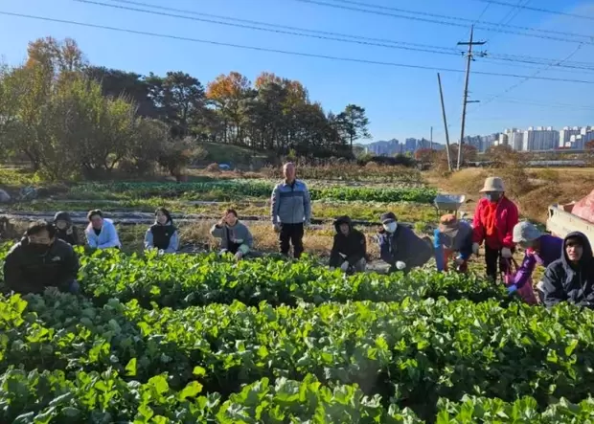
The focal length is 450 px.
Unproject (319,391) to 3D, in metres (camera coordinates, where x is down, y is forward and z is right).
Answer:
(0.89, 2.26, 0.11)

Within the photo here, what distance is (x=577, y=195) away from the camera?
14.0 m

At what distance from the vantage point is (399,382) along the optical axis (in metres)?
2.91

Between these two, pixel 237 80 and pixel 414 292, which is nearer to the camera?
pixel 414 292

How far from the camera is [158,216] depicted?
23.7 ft

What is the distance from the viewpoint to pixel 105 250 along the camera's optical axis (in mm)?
6434

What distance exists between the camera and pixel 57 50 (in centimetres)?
4756

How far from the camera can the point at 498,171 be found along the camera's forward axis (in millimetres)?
17375

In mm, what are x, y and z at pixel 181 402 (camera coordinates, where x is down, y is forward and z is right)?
(958, 2285, -580)

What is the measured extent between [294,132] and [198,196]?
32.8 m

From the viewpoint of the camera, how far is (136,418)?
2092 mm

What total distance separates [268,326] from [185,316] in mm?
794

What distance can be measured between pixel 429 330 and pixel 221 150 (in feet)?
146

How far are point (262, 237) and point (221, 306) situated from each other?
19.6ft

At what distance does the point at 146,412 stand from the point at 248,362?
92cm

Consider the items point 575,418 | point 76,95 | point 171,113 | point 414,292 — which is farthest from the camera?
point 171,113

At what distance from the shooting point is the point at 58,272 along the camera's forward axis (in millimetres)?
4875

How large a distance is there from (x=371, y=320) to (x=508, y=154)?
15.4 meters

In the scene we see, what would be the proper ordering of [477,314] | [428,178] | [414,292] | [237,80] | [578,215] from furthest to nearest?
[237,80]
[428,178]
[578,215]
[414,292]
[477,314]

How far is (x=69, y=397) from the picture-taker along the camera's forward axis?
2242 millimetres

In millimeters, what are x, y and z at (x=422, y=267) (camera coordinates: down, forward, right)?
(892, 7297, 2022)

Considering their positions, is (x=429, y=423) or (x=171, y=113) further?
(x=171, y=113)

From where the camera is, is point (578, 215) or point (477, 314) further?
point (578, 215)
